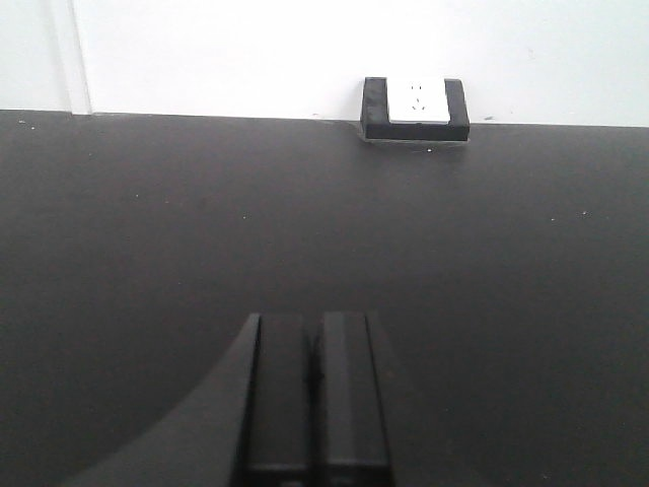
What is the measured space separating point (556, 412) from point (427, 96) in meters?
0.517

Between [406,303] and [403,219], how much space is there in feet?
0.448

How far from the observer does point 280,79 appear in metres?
0.746

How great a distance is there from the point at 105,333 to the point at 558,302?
330 millimetres

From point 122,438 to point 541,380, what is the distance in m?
0.249

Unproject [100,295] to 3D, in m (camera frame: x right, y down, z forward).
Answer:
(-0.155, 0.056, 0.374)

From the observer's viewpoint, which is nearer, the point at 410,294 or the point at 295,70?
the point at 410,294

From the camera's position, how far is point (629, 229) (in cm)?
49.3

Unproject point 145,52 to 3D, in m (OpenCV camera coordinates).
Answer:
(-0.235, -0.241, 0.720)

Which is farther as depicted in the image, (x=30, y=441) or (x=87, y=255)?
(x=87, y=255)

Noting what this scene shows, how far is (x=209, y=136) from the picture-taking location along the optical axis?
27.06 inches

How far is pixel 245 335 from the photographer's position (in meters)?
0.107

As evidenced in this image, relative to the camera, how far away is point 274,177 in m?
0.577

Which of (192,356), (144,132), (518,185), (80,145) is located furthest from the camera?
(144,132)

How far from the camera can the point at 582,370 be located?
32.1 centimetres

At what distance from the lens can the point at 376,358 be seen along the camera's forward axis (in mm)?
98

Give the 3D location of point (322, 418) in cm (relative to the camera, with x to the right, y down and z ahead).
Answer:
(0.2, 3.3, 8.4)

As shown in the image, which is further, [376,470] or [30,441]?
[30,441]

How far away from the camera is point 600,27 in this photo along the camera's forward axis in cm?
71.8

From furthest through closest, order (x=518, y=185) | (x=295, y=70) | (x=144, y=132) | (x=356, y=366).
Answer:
1. (x=295, y=70)
2. (x=144, y=132)
3. (x=518, y=185)
4. (x=356, y=366)

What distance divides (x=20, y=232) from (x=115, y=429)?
0.834 ft

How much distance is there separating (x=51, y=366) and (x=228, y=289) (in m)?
0.127

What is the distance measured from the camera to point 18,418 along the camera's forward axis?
0.277 m
